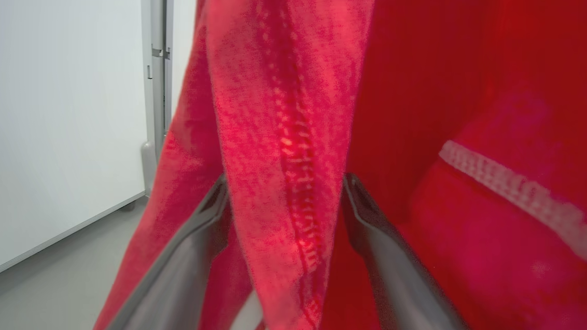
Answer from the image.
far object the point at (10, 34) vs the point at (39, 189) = the point at (39, 189)
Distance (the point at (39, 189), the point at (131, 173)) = 24.6cm
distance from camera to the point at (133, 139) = 72.1cm
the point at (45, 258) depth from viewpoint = 63.2cm
